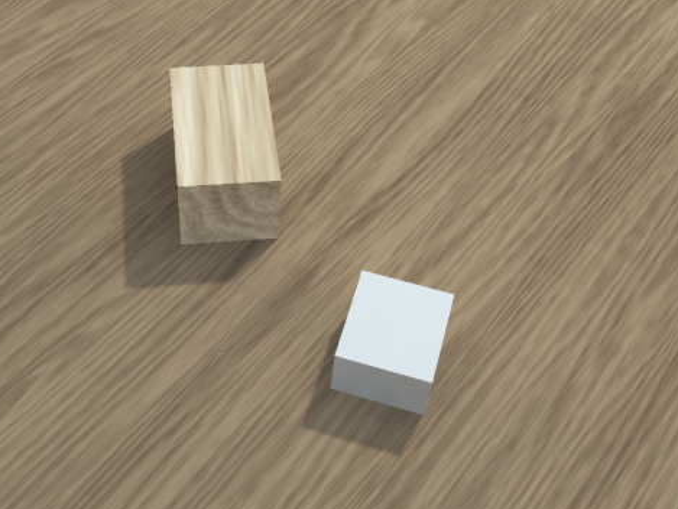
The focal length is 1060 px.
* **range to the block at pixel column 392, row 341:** 0.375 meters.
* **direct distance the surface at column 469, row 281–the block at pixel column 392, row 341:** 0.060 meters.
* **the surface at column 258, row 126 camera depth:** 0.416 meters.
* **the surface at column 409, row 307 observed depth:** 0.384 meters.
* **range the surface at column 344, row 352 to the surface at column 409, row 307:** 0.031 meters.
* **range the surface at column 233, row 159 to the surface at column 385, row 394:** 0.106 meters.
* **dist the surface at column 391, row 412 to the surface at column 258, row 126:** 0.123 meters.
